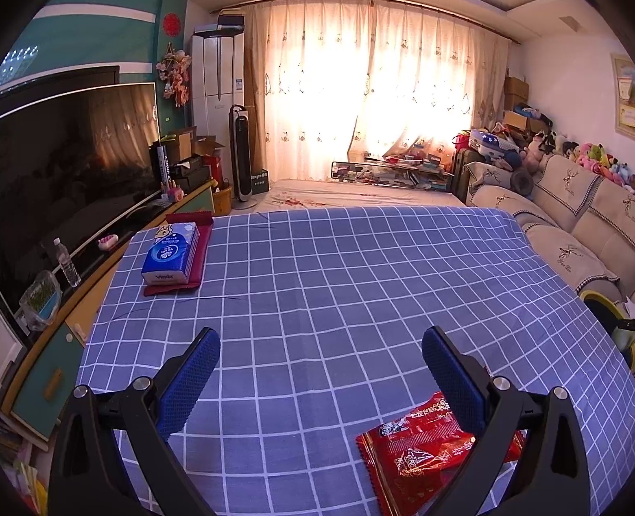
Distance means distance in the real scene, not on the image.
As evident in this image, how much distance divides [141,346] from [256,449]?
0.440ft

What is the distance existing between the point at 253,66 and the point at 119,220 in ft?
6.739

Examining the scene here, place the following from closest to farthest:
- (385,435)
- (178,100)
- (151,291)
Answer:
(385,435) → (151,291) → (178,100)

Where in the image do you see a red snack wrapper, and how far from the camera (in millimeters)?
(422, 450), 108 millimeters

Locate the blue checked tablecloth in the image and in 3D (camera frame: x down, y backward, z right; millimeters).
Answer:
[340,279], at (22, -253, 24)

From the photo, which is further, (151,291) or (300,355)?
(151,291)

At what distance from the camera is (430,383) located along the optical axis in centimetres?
15.2

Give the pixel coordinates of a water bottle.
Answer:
(67, 263)

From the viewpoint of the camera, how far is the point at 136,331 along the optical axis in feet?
0.591

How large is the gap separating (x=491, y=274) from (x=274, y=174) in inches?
105.49

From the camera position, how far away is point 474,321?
200 mm

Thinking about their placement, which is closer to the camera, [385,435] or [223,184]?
[385,435]

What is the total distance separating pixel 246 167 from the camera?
2.175 m

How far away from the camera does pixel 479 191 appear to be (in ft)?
5.629

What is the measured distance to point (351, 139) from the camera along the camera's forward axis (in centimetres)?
245.5

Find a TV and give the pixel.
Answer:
(68, 165)

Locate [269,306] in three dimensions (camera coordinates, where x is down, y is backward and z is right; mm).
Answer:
(44, -220, -44)

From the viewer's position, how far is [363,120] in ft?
7.624

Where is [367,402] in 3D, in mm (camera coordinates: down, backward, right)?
(96, -145, 34)

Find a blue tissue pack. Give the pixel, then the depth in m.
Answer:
(171, 254), 0.230 m

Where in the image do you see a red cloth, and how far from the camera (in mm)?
[204, 246], 270 mm

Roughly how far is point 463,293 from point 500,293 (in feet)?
0.189

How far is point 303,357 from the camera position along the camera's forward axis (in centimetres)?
17.7
